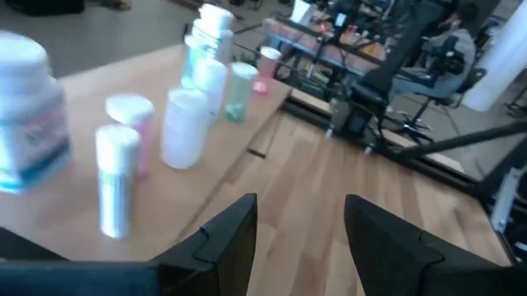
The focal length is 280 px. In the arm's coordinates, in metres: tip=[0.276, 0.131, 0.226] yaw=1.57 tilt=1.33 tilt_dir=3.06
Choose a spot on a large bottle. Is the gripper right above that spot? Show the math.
Large bottle: pixel (31, 122)
Spot straight below the gripper: below the picture
Gap right in the picture ~ -0.143 m
Gap up in the picture ~ 0.059 m
Picture right, in the arm's axes = (cos(yaw), sin(yaw)) = (cos(1.57), sin(1.57)) = (0.001, 1.000)
Picture up, in the arm's axes = (-sin(yaw), cos(yaw)) = (-1.000, 0.001)
Move = gap right * picture right + gap up * picture up = -0.143 * (0.001, 1.000) + 0.059 * (-1.000, 0.001) = (-0.059, -0.143) m
Target = tip + move = (0.276, 0.131) + (-0.059, -0.143) = (0.217, -0.012) m
Length of the move = sqrt((-0.059)**2 + (-0.143)**2) = 0.155 m
Lined up (within 0.02 m)? 0.155 >= 0.02, so no
